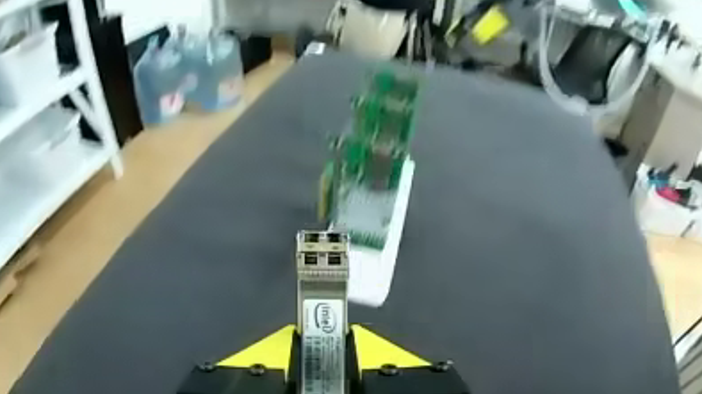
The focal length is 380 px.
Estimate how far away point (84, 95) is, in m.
1.478
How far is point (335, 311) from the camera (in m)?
0.111
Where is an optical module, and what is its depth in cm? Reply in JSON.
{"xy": [323, 289], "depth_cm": 11.1}
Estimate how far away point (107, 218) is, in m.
1.445
